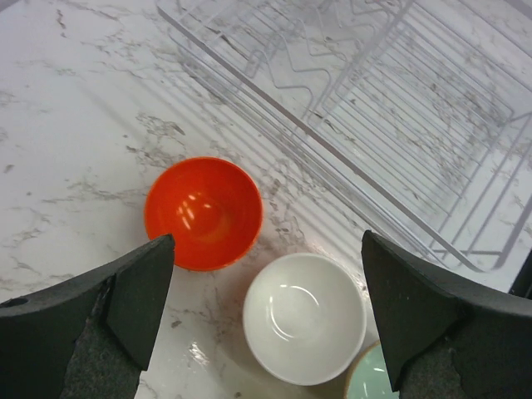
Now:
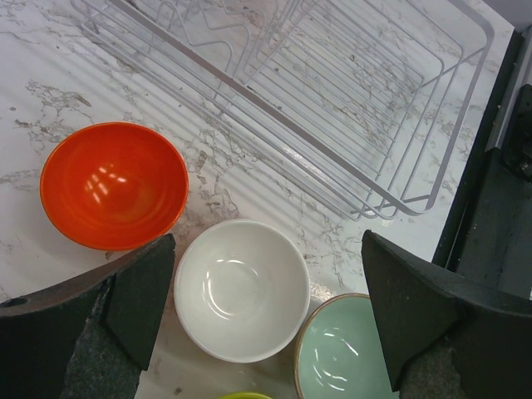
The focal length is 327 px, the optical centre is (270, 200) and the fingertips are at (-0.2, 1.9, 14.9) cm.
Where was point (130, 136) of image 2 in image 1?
[216, 169]
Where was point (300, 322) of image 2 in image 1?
[354, 354]
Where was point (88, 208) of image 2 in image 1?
[178, 229]
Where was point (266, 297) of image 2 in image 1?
[323, 324]
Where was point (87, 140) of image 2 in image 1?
[182, 171]
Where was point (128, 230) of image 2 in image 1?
[208, 252]
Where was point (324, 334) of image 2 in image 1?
[374, 369]
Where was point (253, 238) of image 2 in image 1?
[316, 269]
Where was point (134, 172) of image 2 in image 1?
[217, 200]
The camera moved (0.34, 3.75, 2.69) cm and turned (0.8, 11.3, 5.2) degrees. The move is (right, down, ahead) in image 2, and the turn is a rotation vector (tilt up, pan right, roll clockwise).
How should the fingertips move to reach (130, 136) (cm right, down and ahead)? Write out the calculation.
Match in image 1: (216, 169)
Lens distortion: small
With the camera's turn undone = (216, 169) rotated by (-0.8, -11.3, -5.2) degrees = (144, 180)
Disparity in y = 180 − 136 = 44 px
Pixels from centre = 180 − 200 = -20 px
Depth = (focal length × move down − pixels from centre × move ahead) / disparity = (327 × 3.75 − (-20) × 2.69) / 44 = (1226.25 − (-53.8)) / 44 = 1280.05 / 44 = 29.1 cm
Right of the camera = (x − centre x) × depth / focal length = (130 − 270) × 29.1 / 327 = -12.5 cm
Down from the camera = (y − centre y) × depth / focal length = (136 − 200) × 29.1 / 327 = -5.7 cm
From the fingertips = (right, down, depth) − fingertips = (-12.5, -5.7, 29.1) − (-0.2, 1.9, 14.9) = (-12.3, -7.6, 14.2) cm
Would the fingertips close on that exact spot? no
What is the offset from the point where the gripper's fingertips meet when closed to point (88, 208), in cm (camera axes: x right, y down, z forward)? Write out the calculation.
Match in image 1: (178, 229)
Lens distortion: small
With the camera's turn undone = (178, 229) rotated by (-0.8, -11.3, -5.2) degrees = (107, 248)
Disparity in y = 248 − 208 = 40 px
Pixels from centre = 248 − 200 = 48 px
Depth = (focal length × move down − pixels from centre × move ahead) / disparity = (327 × 3.75 − 48 × 2.69) / 40 = (1226.25 − 129.12) / 40 = 1097.13 / 40 = 27.4 cm
Right of the camera ≈ -15.4 cm
Down from the camera ≈ 0.7 cm
From the fingertips = (right, down, depth) − fingertips = (-15.4, 0.7, 27.4) − (-0.2, 1.9, 14.9) = (-15.2, -1.2, 12.5) cm
Would the fingertips close on that exact spot? no
